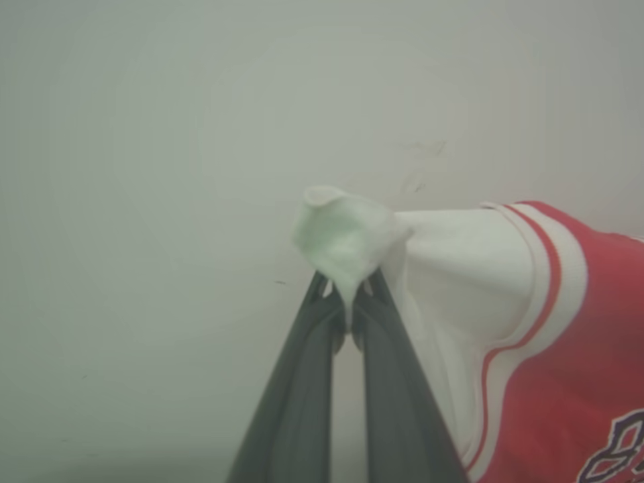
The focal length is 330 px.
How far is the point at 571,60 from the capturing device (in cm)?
20.6

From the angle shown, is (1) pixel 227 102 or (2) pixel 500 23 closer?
(2) pixel 500 23

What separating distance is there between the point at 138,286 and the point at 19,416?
0.571ft

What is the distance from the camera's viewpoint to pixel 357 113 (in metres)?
0.243

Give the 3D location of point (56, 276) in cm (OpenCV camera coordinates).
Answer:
(-20.0, 2.6, 26.4)

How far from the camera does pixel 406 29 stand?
21.6 cm

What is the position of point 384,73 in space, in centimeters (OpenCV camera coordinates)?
(4.5, -12.2, 22.9)

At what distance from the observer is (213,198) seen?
28.1 cm

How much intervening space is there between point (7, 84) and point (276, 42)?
0.204 m

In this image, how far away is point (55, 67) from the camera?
0.789 feet

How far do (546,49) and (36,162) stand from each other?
38.1 cm

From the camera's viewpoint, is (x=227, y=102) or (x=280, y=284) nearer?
(x=227, y=102)

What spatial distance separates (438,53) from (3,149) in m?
0.330

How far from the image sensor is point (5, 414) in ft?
0.994

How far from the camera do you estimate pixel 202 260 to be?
28.2 centimetres

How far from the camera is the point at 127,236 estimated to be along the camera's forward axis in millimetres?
269

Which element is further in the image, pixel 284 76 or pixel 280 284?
pixel 280 284

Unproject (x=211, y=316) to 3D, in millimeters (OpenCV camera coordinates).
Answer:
(-91, 63, 286)

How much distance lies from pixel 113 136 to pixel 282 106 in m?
0.134

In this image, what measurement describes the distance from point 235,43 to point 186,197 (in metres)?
0.126

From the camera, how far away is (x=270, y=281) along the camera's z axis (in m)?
0.291
